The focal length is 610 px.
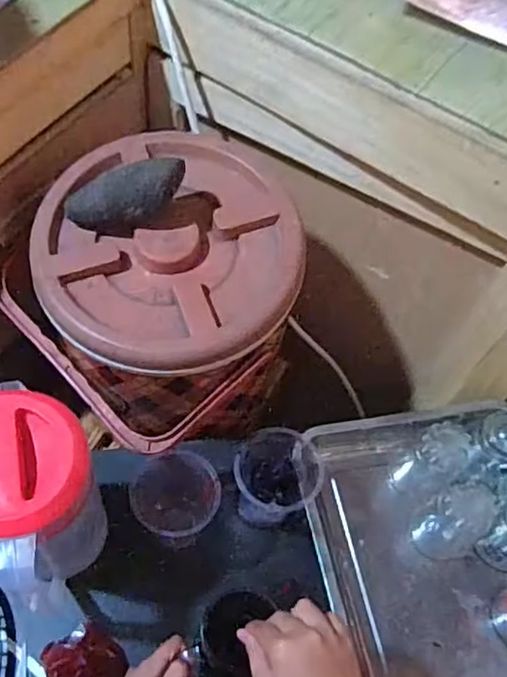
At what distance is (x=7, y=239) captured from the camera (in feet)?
2.223

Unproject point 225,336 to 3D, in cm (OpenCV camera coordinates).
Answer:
(-2.9, 0.2, 58.3)

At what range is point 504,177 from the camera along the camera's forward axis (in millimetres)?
618

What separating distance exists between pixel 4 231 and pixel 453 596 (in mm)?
639

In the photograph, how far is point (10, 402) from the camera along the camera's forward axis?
0.488 m

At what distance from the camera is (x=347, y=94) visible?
0.664m

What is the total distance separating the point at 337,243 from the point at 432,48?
9.18 inches

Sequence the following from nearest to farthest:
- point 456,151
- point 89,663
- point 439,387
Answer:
point 89,663 → point 456,151 → point 439,387

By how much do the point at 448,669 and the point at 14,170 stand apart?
27.40 inches

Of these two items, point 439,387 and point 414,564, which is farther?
point 439,387

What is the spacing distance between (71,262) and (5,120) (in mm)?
157

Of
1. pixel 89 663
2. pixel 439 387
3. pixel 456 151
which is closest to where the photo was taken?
pixel 89 663

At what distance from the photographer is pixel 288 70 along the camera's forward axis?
2.243ft

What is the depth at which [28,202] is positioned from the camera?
26.85 inches

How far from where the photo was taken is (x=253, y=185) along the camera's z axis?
67.2cm

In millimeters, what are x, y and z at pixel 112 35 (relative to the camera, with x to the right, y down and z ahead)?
(-160, -323, 723)

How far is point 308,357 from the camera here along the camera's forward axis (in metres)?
0.914

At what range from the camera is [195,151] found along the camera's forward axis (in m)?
0.686

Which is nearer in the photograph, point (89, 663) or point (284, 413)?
point (89, 663)

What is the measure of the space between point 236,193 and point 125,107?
0.219 m

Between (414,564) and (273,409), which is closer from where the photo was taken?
(414,564)

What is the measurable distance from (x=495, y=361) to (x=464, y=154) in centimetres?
25.6

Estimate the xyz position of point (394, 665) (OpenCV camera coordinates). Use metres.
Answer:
(0.148, 0.344, 0.607)
